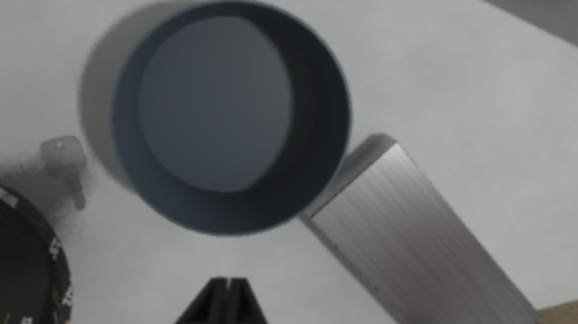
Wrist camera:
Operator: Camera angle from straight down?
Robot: 18 degrees
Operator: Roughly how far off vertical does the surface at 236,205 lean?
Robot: 7 degrees
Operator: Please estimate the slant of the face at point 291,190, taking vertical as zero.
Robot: 7 degrees
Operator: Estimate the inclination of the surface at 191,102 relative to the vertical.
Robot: 90 degrees
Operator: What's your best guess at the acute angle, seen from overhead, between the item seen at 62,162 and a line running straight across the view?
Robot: 77 degrees
